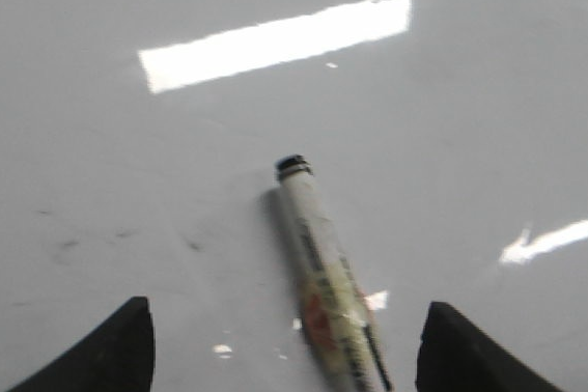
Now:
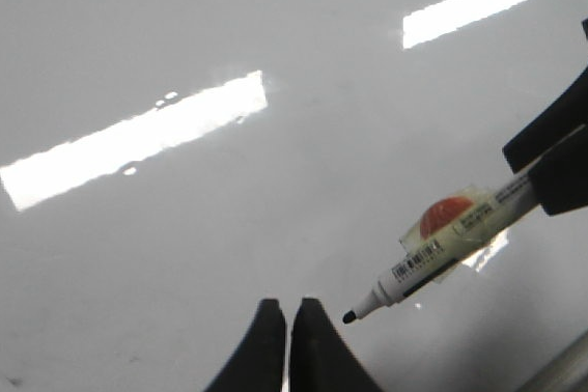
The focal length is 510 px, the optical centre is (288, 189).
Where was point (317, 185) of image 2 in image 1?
[521, 116]
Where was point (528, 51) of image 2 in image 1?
out of view
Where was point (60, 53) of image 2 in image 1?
out of view
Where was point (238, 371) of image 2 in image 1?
on the gripper
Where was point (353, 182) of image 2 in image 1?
[562, 120]
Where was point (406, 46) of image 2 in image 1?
out of view
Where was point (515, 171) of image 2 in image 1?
moved
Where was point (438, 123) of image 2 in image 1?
out of view
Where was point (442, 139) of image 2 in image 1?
out of view
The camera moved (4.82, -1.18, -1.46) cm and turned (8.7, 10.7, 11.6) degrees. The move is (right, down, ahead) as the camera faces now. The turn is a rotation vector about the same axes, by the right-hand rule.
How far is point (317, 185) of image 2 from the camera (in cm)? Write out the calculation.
Match in image 1: (521, 116)
Lens distortion: small
Corrected for the turn = (521, 116) rotated by (-8.7, -10.7, -11.6) degrees = (402, 163)
Shift in x = 402 - 317 = 85 px
Pixels from centre = 402 - 288 = 114 px
Depth = (focal length * move right - pixels from centre * move ahead) / shift = (510 * 4.82 - 114 * (-1.46)) / 85 = (2458.2 - (-166.44)) / 85 = 2624.64 / 85 = 30.9 cm
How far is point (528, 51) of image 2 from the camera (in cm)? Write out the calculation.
Match in image 1: out of view, so can't triangulate
Depth by eye ≈ 43.5 cm
